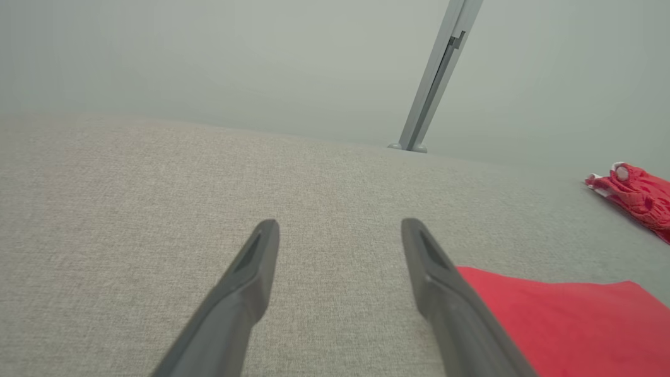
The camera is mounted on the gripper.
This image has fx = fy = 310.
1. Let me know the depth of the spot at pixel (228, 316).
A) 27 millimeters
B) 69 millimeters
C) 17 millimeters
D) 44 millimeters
B)
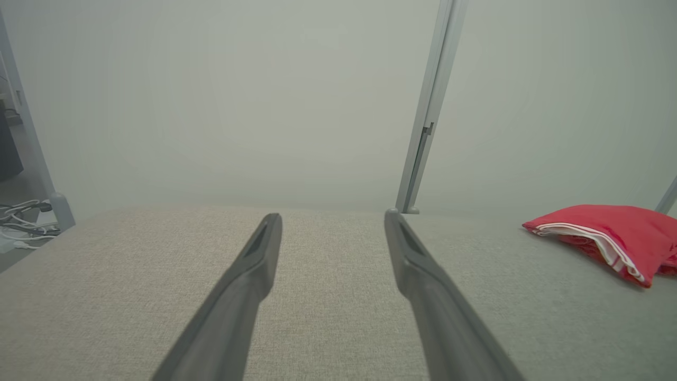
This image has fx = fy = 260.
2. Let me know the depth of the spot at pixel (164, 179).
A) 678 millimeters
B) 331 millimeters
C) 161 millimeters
A)
